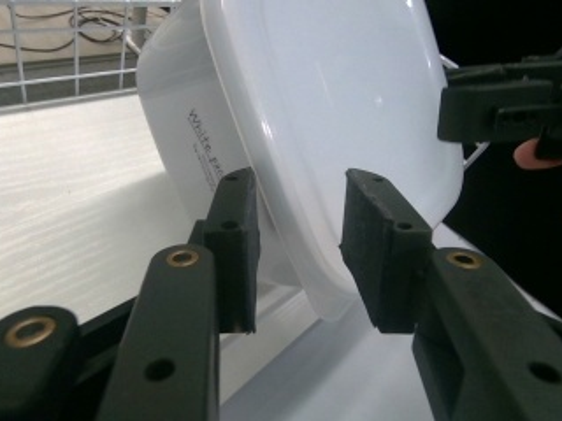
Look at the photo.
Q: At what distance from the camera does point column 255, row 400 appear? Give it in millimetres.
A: around 324 millimetres
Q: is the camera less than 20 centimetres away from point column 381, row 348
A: no
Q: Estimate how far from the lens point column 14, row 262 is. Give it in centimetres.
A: around 32.2 centimetres
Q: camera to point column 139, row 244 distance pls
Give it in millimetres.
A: around 373 millimetres
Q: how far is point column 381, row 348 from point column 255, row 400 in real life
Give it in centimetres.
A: around 15.2 centimetres
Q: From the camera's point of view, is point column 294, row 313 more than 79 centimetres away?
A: no
